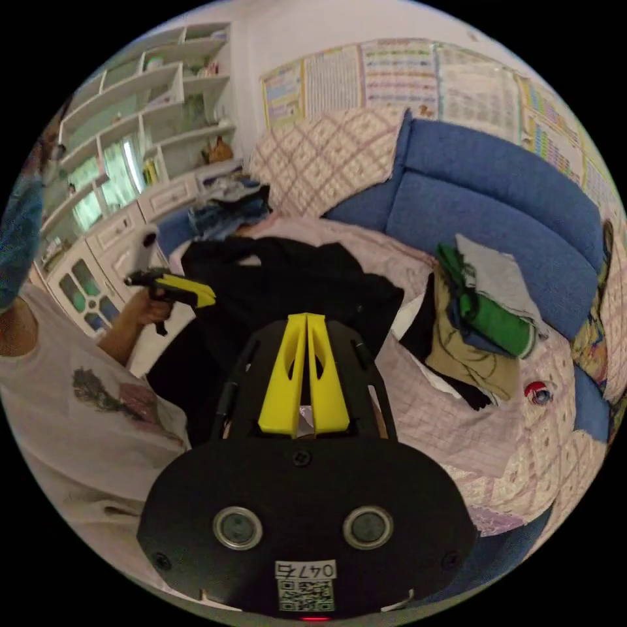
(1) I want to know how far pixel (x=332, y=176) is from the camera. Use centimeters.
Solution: 85.3
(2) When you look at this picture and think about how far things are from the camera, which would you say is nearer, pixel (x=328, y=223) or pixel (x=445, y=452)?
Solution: pixel (x=445, y=452)
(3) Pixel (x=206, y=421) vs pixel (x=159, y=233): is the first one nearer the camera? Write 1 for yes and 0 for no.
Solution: 1
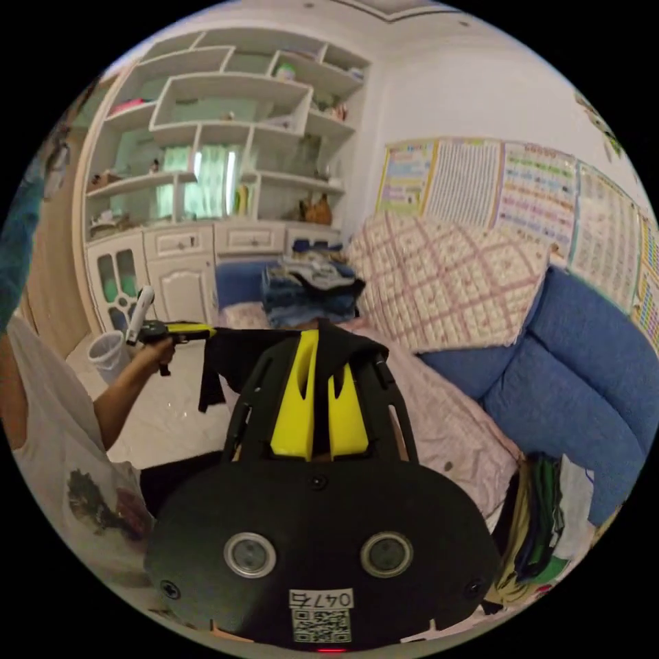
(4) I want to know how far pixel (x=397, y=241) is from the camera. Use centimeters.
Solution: 104.8
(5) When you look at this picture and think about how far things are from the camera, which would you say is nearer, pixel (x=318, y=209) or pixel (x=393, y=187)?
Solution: pixel (x=393, y=187)
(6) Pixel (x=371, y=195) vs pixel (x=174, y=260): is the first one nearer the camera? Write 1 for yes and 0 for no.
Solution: 0
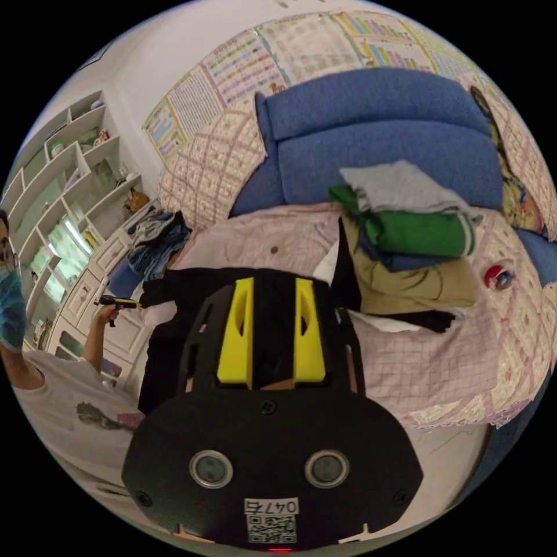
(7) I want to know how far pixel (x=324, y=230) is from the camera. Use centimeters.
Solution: 64.8
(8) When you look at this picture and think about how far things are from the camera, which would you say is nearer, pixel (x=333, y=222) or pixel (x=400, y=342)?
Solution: pixel (x=400, y=342)
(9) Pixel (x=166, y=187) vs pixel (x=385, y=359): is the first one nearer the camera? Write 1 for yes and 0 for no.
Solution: 0
